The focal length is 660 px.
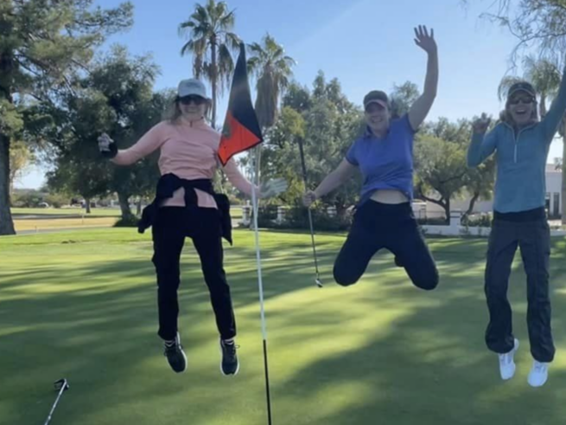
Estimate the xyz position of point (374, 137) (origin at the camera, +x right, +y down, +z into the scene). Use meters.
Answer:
(0.73, -0.60, 5.21)

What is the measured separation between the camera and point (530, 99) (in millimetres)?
4866

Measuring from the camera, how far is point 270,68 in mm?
48070

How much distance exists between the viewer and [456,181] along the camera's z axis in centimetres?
4765

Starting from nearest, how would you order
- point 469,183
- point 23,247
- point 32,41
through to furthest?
point 23,247 → point 32,41 → point 469,183

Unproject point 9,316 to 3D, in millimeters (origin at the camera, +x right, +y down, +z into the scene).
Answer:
(-3112, 1189, 7737)

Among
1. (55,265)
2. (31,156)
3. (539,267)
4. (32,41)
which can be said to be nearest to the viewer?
(539,267)

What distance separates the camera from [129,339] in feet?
21.1

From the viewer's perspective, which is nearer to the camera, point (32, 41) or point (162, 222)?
point (162, 222)

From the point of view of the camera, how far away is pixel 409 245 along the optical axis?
5.02 m

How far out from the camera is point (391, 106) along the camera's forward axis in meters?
5.35

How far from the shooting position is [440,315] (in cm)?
742

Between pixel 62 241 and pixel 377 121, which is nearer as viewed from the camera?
pixel 377 121

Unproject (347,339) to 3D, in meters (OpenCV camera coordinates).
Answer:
(0.64, 1.24, 6.36)

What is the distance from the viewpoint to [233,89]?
191 inches

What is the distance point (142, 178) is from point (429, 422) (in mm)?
34394

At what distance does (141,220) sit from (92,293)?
199 inches

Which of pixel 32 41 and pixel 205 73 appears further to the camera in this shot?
pixel 205 73

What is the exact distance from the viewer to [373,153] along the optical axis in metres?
5.15

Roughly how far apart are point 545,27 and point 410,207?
20.3m

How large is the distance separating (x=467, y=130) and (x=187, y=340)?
5172cm

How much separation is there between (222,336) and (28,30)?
1074 inches

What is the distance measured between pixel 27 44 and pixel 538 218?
27700 mm
